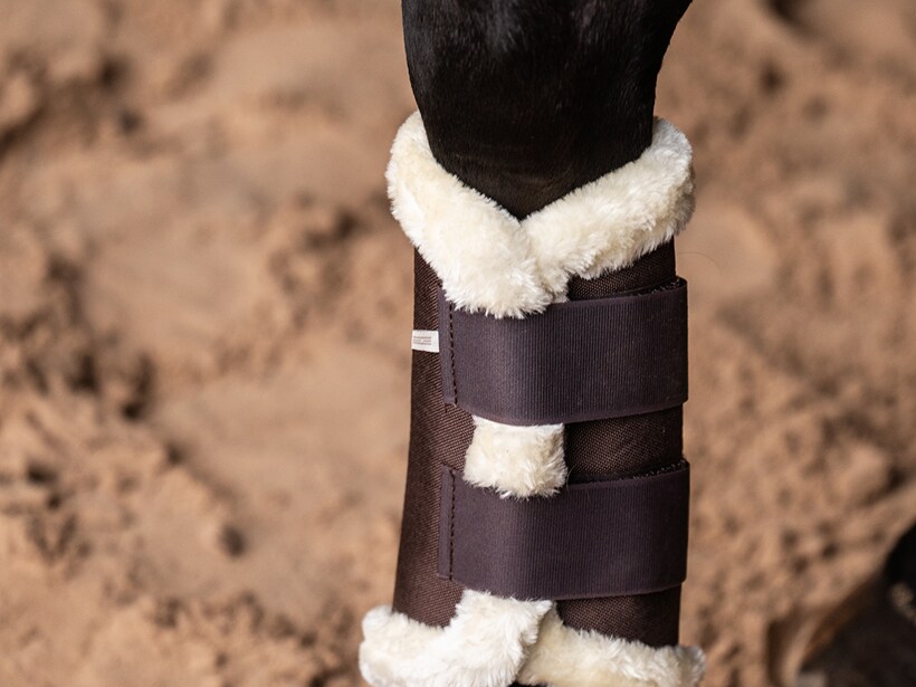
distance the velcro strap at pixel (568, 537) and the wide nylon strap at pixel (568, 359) 3.0 inches
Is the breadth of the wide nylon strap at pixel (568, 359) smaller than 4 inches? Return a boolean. True
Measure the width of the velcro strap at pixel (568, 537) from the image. 1.8 inches
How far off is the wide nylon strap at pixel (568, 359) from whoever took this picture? 38.3 inches
